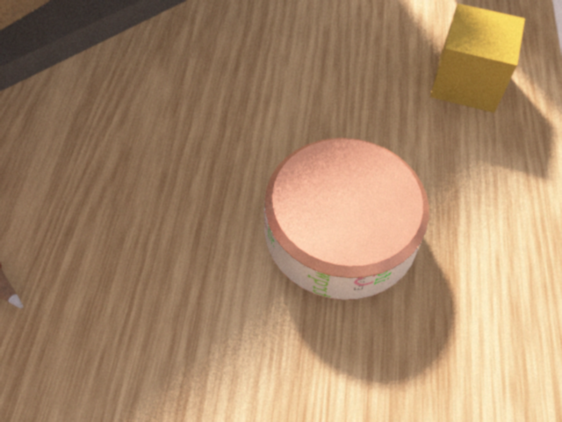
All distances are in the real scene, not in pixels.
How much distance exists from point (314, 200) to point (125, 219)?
0.110 m

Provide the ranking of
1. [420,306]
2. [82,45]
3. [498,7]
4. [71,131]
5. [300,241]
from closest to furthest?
1. [300,241]
2. [420,306]
3. [71,131]
4. [82,45]
5. [498,7]

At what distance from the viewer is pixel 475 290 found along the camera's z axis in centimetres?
32.8

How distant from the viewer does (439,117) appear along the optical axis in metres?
0.391

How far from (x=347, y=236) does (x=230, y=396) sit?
0.313 ft

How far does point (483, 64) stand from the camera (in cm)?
36.6

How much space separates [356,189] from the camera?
1.045ft

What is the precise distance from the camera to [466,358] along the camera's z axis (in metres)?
0.308

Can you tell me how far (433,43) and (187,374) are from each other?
0.908 ft

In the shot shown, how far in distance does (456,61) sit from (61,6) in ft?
0.853

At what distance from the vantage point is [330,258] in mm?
297

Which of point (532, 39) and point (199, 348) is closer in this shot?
point (199, 348)

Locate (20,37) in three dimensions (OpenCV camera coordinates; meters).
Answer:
(-0.167, -0.111, 0.397)

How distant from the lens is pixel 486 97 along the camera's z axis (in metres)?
0.385

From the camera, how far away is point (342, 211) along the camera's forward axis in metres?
0.311

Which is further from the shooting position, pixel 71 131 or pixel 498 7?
pixel 498 7

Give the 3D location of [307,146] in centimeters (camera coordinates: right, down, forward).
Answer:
(1.4, -3.5, 33.3)
